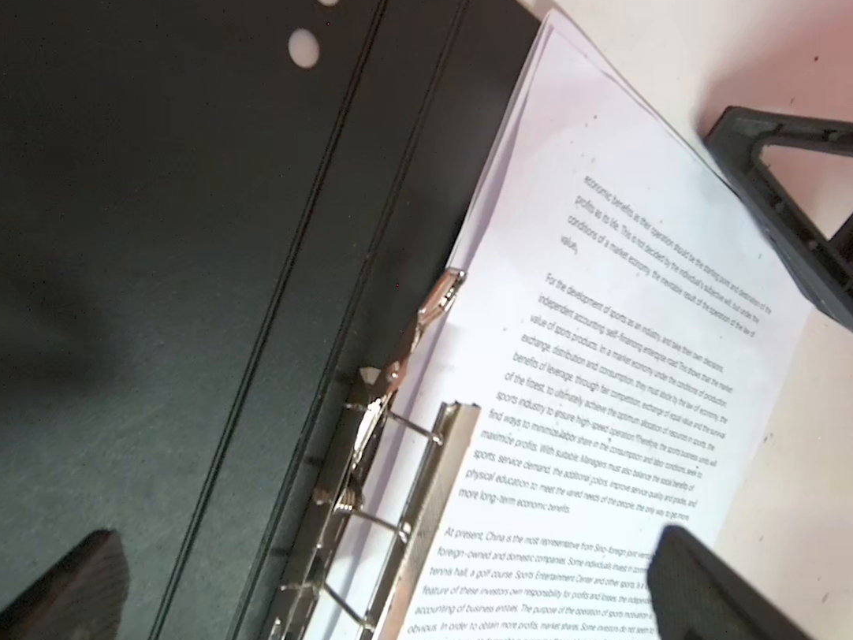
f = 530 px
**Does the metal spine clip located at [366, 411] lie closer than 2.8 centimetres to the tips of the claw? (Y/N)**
N.

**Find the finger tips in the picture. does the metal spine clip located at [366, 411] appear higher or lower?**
Higher.

